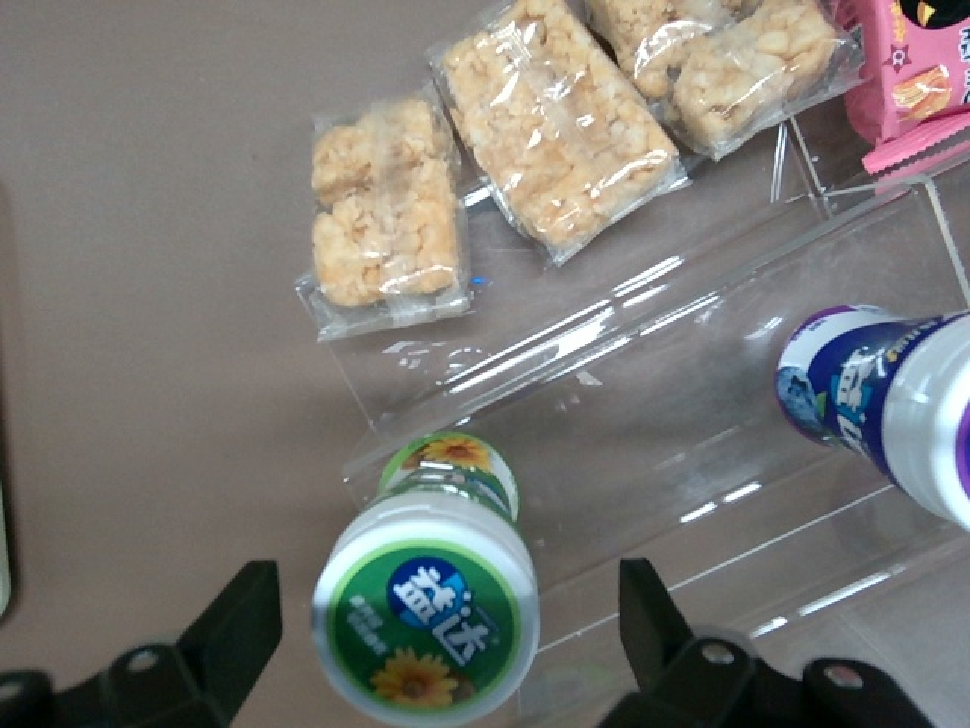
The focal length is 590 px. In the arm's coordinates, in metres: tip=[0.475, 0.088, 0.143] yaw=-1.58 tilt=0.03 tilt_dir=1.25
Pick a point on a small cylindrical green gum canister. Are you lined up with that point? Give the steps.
Small cylindrical green gum canister: at (426, 598)
Where the gripper would land: (455, 565)
Offset right in the image ~ -0.004 m
Offset up in the image ~ 0.002 m
Image right, in the arm's axes = (cos(yaw), sin(yaw)) = (cos(-1.58), sin(-1.58)) = (-0.009, -1.000)
Image up, in the arm's axes = (-sin(yaw), cos(yaw)) = (1.000, -0.009)
Move = offset right * image right + offset up * image up = -0.004 * (-0.009, -1.000) + 0.002 * (1.000, -0.009) = (0.002, 0.004) m
New position = tip + move = (0.475, 0.088) + (0.002, 0.004) = (0.477, 0.092) m
Distance to move = sqrt(0.002**2 + 0.004**2) = 0.004 m
Lined up (within 0.02 m)? 0.004 < 0.02, so yes
